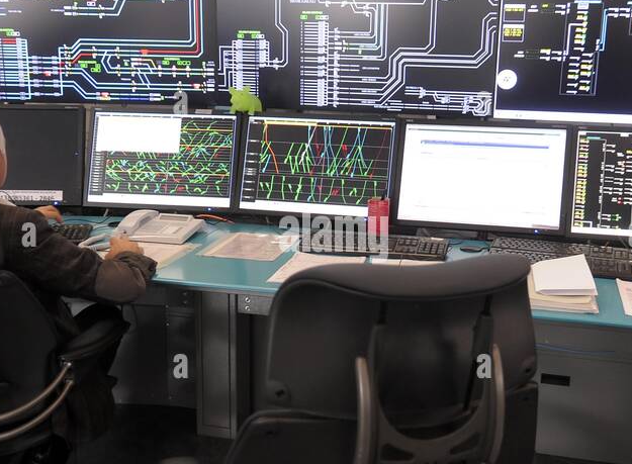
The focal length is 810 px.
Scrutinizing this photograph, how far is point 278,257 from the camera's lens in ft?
8.26

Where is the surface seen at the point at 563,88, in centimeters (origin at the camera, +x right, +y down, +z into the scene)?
(81, -47, 268)

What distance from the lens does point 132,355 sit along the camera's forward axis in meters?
3.18

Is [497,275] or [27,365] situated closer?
[497,275]

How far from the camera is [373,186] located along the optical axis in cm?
280

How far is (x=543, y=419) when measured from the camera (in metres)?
2.81

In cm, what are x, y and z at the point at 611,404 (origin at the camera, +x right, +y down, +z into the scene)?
(101, 59, 272)

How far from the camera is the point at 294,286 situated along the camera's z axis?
1115 mm

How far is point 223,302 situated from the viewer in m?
2.79

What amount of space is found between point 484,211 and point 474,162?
0.17 metres

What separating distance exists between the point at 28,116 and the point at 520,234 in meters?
1.82

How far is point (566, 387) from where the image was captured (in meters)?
2.76

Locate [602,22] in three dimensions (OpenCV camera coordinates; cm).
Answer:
(91, -66, 262)

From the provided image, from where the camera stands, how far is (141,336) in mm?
3131

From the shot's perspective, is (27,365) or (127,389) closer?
(27,365)

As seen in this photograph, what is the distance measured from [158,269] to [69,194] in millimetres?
820

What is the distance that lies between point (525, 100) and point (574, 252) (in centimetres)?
56

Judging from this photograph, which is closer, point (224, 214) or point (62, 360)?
point (62, 360)

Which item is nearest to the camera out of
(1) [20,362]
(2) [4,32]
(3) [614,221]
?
(1) [20,362]

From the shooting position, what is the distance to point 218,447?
2927mm

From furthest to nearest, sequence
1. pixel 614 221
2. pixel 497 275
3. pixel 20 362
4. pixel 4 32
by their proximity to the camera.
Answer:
pixel 4 32
pixel 614 221
pixel 20 362
pixel 497 275

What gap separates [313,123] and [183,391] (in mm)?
1165

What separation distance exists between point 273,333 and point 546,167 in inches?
68.0
